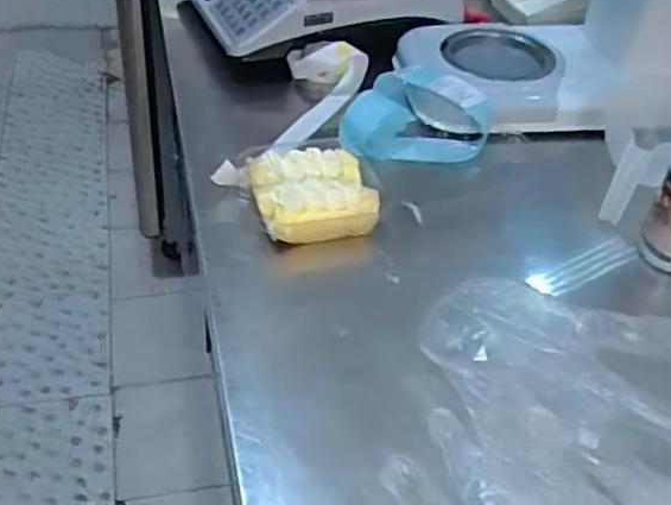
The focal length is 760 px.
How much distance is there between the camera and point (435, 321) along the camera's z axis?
617 mm

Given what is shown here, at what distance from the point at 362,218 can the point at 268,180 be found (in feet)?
0.33

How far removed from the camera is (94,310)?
5.396ft

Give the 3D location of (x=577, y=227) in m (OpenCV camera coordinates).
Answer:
(0.236, -0.025, 0.770)

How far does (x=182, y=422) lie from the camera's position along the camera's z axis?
4.708ft

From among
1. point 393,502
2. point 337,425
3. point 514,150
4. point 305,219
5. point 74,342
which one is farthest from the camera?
point 74,342

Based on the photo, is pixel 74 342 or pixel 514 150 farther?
pixel 74 342

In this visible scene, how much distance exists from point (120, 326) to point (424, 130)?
0.98 m

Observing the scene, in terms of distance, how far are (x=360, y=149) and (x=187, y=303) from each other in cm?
92.6

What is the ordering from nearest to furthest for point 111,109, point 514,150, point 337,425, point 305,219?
point 337,425, point 305,219, point 514,150, point 111,109

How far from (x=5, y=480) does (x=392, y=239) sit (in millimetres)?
980

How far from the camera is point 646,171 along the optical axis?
2.575 ft

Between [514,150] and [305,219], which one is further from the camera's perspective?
[514,150]

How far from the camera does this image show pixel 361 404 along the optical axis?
0.60 meters

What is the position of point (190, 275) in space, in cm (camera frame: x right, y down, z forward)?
(-32.8, 5.0, 170.1)

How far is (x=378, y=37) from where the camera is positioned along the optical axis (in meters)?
0.97

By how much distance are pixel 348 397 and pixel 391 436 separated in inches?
1.94

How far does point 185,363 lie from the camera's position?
1.52 m

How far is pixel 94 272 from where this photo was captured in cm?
172.9

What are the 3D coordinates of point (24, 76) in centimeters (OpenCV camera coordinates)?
(-93.0, -52.6, 218.3)

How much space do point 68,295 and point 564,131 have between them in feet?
3.89

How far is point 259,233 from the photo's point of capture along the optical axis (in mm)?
718

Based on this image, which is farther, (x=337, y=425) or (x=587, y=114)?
(x=587, y=114)
